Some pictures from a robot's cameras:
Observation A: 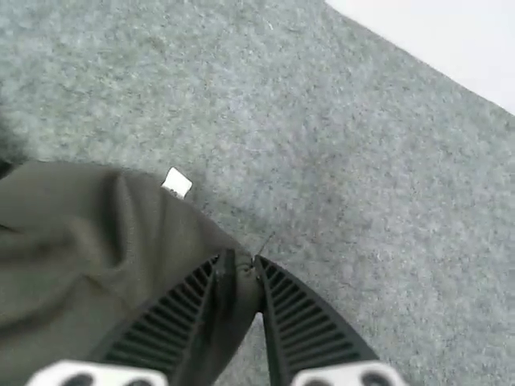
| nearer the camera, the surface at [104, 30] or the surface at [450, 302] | The surface at [104, 30] |
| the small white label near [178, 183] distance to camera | 19 centimetres |
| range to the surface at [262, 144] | 22 centimetres |
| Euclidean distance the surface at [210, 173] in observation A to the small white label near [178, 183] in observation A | 2 centimetres |
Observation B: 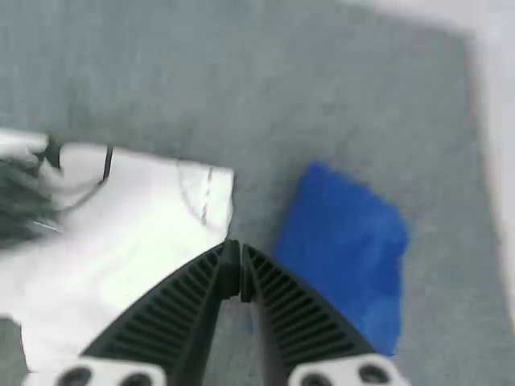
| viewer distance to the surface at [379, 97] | 46 centimetres |
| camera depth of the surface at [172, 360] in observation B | 8 centimetres |
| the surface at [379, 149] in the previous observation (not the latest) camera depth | 25 centimetres |
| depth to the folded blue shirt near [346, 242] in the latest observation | 38 centimetres |
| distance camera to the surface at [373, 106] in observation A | 25 centimetres |
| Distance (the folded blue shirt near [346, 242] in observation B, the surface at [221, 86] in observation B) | 21 centimetres |
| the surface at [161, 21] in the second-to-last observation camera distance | 21 centimetres |
